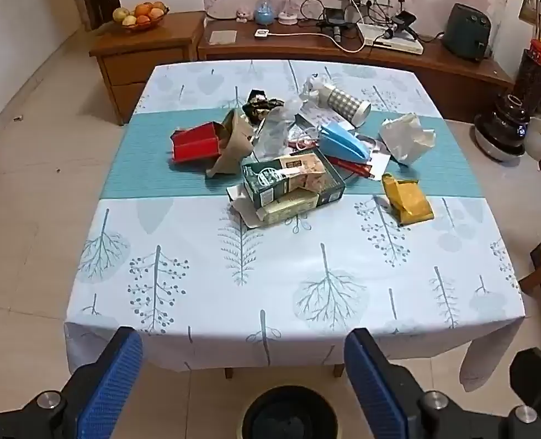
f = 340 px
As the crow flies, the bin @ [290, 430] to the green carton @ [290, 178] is 81.0cm.
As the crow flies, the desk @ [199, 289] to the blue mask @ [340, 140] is 30.9cm.
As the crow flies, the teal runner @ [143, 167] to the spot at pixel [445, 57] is 181.4cm.
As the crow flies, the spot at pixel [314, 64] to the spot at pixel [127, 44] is 103.0cm.
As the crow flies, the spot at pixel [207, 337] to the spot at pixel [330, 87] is 47.6cm.
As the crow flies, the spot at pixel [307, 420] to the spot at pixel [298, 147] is 79.9cm.
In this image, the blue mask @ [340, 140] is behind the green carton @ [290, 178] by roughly 7.4cm.
